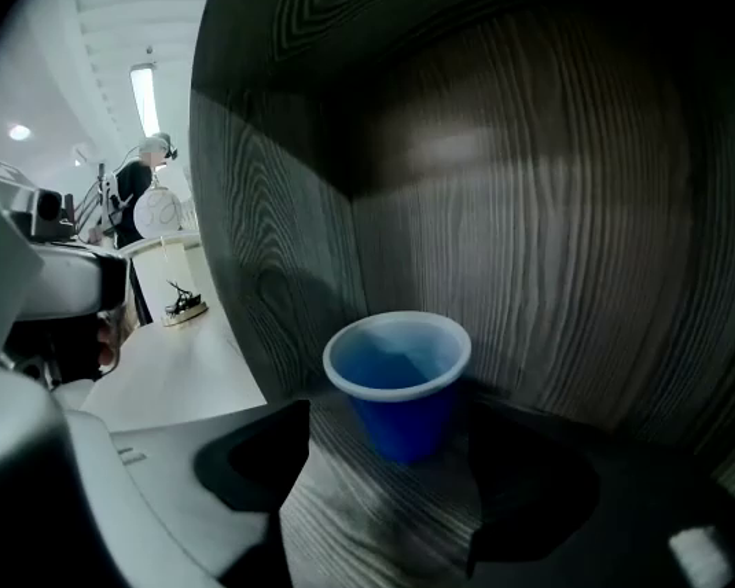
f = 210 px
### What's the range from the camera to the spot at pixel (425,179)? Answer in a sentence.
The scene depth at the spot at pixel (425,179) is 13.2 cm.

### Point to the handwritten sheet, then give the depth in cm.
This image doesn't seem to have a handwritten sheet in it.

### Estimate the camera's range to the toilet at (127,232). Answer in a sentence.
This photo doesn't show any toilet.

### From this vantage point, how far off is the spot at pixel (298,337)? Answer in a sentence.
The image puts the spot at pixel (298,337) at a depth of 18.1 cm.

